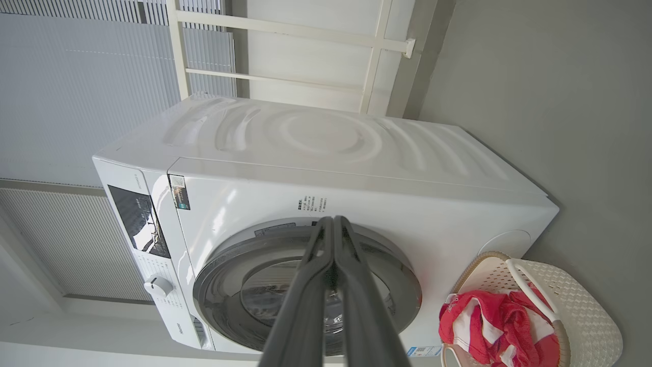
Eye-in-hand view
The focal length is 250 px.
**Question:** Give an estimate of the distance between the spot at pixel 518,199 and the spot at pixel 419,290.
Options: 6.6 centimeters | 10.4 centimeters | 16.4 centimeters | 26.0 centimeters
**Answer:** 26.0 centimeters

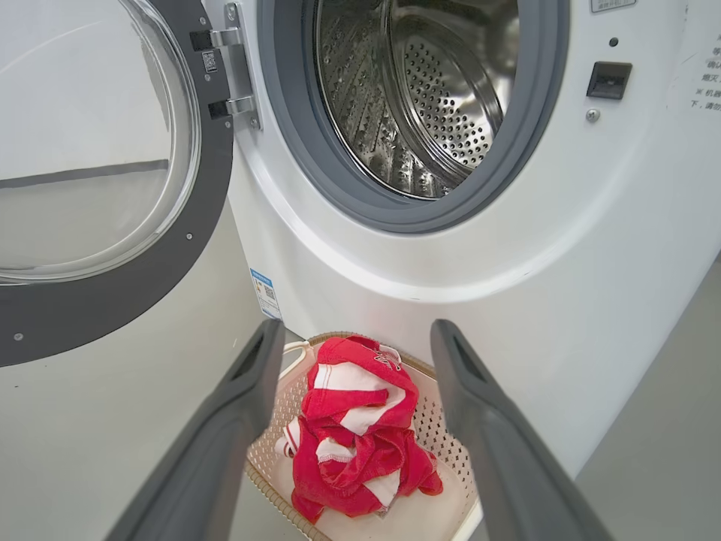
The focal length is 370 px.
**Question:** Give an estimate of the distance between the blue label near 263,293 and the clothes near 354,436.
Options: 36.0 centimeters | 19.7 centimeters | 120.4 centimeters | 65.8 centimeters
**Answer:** 36.0 centimeters

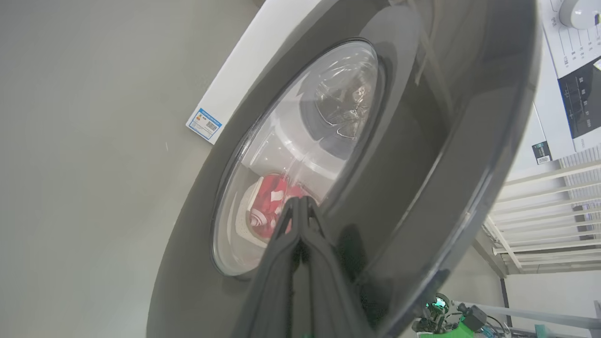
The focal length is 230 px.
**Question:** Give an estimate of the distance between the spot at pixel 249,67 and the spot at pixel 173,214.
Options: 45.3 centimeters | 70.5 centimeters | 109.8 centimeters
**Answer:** 45.3 centimeters

